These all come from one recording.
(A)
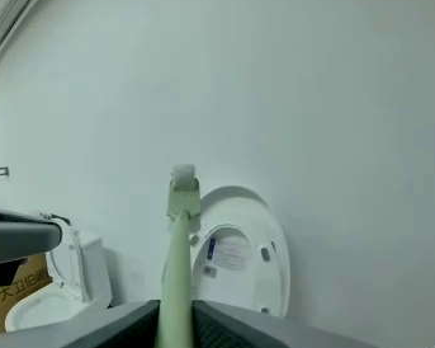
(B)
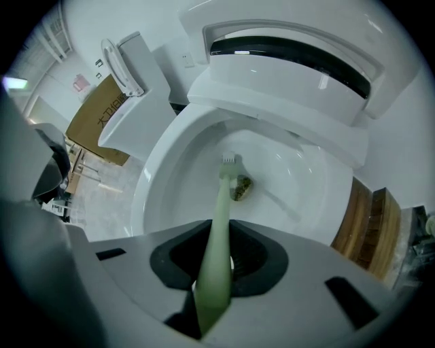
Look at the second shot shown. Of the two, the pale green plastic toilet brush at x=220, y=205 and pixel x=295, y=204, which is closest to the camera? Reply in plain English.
From the camera's viewpoint, the closer of the pale green plastic toilet brush at x=220, y=205 and pixel x=295, y=204 is the pale green plastic toilet brush at x=220, y=205.
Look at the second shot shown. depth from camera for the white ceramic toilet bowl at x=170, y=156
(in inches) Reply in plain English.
The camera is separated from the white ceramic toilet bowl at x=170, y=156 by 8.2 inches.
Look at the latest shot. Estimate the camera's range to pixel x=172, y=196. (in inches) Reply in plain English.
Relative to the camera, pixel x=172, y=196 sits at a depth of 9.8 inches.
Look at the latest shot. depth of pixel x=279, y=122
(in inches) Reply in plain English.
The estimated depth of pixel x=279, y=122 from the camera is 6.2 inches.
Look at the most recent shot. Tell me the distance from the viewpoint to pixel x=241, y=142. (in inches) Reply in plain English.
The scene depth at pixel x=241, y=142 is 12.3 inches.
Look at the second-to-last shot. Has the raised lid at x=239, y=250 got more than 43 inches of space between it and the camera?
no
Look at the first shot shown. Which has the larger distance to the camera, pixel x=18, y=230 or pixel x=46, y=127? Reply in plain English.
Depth comparison of pixel x=18, y=230 and pixel x=46, y=127: the farther is pixel x=46, y=127.
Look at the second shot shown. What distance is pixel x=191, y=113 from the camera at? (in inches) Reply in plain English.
The distance from the camera to pixel x=191, y=113 comes out to 8.9 inches.
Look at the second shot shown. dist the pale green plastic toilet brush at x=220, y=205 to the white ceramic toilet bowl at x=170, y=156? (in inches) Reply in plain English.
The pale green plastic toilet brush at x=220, y=205 and the white ceramic toilet bowl at x=170, y=156 are 6.1 inches apart.
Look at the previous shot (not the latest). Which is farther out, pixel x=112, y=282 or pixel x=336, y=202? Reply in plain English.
Depth comparison of pixel x=112, y=282 and pixel x=336, y=202: the farther is pixel x=112, y=282.
